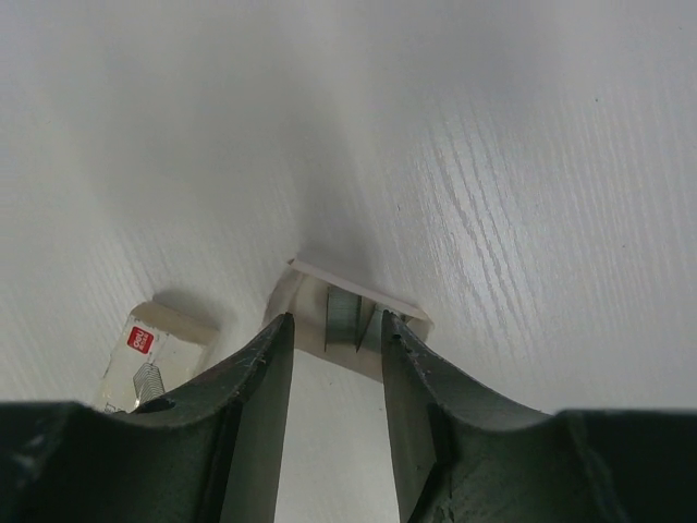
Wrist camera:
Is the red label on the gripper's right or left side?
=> left
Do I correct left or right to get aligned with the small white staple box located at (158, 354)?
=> left
